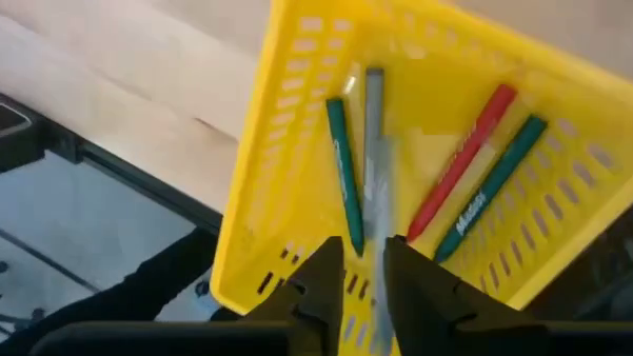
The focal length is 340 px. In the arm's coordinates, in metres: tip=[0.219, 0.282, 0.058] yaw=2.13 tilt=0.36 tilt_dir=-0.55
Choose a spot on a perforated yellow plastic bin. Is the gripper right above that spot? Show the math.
Perforated yellow plastic bin: at (590, 221)
Spot straight below the gripper: (401, 164)
Gap right in the image ≈ 0.060 m
Gap up in the image ≈ 0.015 m, after correcting for the viewing angle (in raw pixels, the point is below the landing spot)
Image right, in the arm's axes = (cos(yaw), sin(yaw)) = (cos(2.13), sin(2.13)) = (-0.531, 0.848)
Image up, in the arm's axes = (-sin(yaw), cos(yaw)) = (-0.848, -0.531)
Move = gap right * image right + gap up * image up = 0.060 * (-0.531, 0.848) + 0.015 * (-0.848, -0.531) = (-0.045, 0.043) m
New position = tip + move = (0.219, 0.282) + (-0.045, 0.043) = (0.174, 0.325) m
Distance to move = sqrt((-0.045)^2 + 0.043^2) = 0.062 m
Lined up (within 0.02 m)? 0.062 >= 0.02, so no
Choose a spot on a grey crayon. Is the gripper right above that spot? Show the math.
Grey crayon: at (380, 159)
Spot straight below the gripper: (401, 164)
Gap right in the image ≈ -0.010 m
Gap up in the image ≈ 0.003 m
Image right, in the arm's axes = (cos(yaw), sin(yaw)) = (cos(2.13), sin(2.13)) = (-0.531, 0.848)
Image up, in the arm's axes = (-sin(yaw), cos(yaw)) = (-0.848, -0.531)
Move = gap right * image right + gap up * image up = -0.010 * (-0.531, 0.848) + 0.003 * (-0.848, -0.531) = (0.003, -0.010) m
New position = tip + move = (0.219, 0.282) + (0.003, -0.010) = (0.222, 0.272) m
Distance to move = sqrt(0.003^2 + (-0.010)^2) = 0.010 m
Lined up (within 0.02 m)? 0.010 < 0.02, so yes
